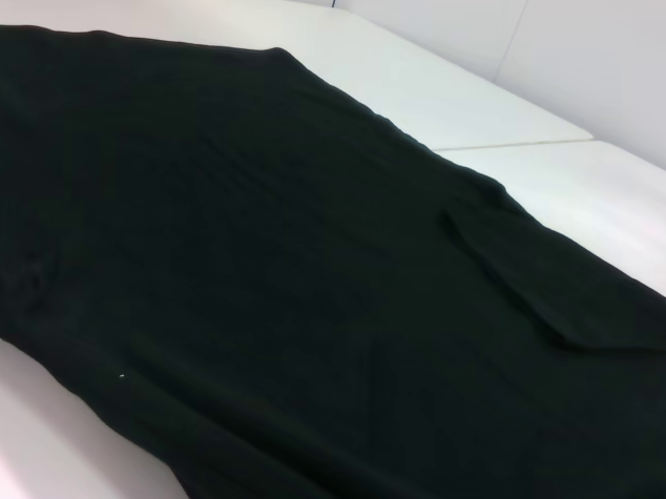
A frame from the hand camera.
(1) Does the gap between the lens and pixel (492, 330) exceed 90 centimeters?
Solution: No
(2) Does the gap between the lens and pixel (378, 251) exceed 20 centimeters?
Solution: Yes
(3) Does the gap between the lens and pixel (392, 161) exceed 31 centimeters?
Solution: Yes
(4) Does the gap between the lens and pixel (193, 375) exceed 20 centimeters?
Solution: Yes
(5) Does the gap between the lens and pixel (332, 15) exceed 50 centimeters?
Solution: Yes
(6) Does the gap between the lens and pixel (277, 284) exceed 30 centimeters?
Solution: Yes
